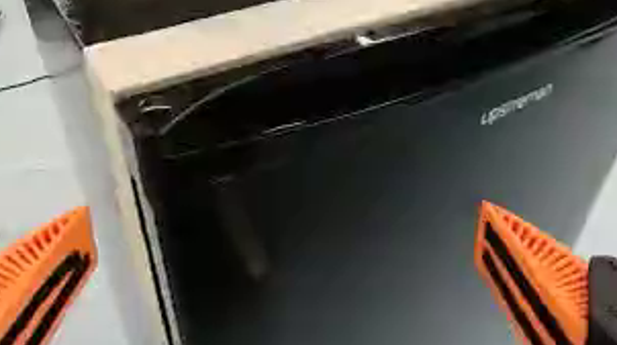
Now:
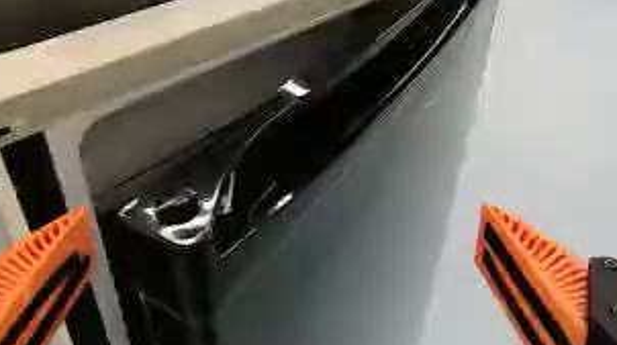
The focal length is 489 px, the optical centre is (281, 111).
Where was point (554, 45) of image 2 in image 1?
out of view
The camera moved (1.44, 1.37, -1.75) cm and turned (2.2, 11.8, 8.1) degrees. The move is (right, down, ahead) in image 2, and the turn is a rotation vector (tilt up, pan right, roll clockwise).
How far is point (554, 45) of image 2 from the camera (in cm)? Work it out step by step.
In image 1: out of view, so can't triangulate
Estimated depth ≈ 217.8 cm
